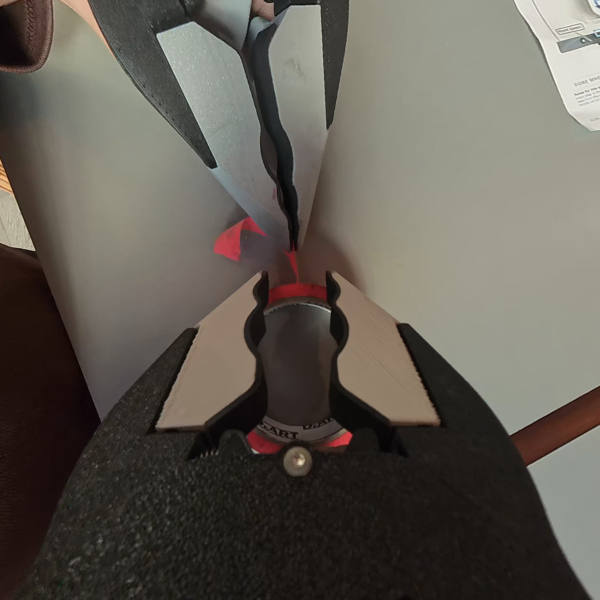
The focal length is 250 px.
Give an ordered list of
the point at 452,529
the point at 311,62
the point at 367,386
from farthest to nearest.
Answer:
the point at 311,62
the point at 367,386
the point at 452,529

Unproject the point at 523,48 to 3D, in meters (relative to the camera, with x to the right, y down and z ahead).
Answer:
(0.173, -0.194, 0.194)

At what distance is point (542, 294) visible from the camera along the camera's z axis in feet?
0.565

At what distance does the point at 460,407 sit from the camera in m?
0.067

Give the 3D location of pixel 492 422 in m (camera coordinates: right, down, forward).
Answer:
(0.048, 0.031, 0.063)

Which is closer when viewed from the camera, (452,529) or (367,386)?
(452,529)

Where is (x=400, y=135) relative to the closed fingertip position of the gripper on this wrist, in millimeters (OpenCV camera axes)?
(74, -106, 31)

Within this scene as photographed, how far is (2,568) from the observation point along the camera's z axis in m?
0.119

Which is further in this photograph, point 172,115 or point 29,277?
point 29,277

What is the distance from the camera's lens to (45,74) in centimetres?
18.2

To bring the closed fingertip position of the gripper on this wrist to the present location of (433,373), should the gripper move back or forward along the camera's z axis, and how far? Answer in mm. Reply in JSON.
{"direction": "back", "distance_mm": 76}

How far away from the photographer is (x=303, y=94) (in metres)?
0.106

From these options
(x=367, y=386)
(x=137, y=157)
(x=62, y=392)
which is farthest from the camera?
(x=137, y=157)

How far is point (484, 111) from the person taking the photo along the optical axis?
18.7 cm

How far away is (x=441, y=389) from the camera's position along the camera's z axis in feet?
0.235

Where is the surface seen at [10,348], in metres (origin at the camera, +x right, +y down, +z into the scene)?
(-0.152, 0.026, 0.132)

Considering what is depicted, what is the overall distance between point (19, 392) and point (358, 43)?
314 mm

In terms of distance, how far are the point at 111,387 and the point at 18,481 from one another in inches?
2.06

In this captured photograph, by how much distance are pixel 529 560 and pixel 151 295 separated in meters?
0.190

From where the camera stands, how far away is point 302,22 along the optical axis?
0.095 metres

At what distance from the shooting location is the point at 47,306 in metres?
0.160

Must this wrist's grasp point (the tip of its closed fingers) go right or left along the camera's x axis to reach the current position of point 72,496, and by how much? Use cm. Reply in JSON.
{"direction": "left", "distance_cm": 4.4}

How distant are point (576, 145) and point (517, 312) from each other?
0.136 metres

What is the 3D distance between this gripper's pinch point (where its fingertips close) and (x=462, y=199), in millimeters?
132

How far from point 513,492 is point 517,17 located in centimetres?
32.4

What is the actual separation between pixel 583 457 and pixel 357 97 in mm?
286
